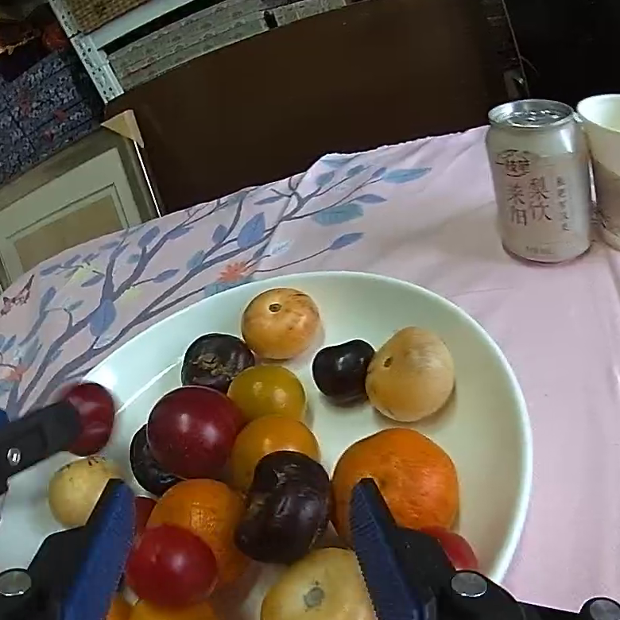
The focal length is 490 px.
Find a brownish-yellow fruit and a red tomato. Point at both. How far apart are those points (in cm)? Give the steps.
Brownish-yellow fruit: at (409, 381), depth ~ 19.5 cm
Red tomato: at (171, 567), depth ~ 14.5 cm
Difference across the image ~ 10.8 cm
Depth difference = 19.5 - 14.5 = 5.0 cm
Straight-line distance = sqrt(difference across the image**2 + depth difference**2) = sqrt(10.8**2 + 5.0**2) = 11.9 cm
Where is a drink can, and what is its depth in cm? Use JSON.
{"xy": [538, 155], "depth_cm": 21.3}
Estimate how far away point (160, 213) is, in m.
1.097
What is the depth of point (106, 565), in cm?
9.5
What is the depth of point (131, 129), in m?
1.035
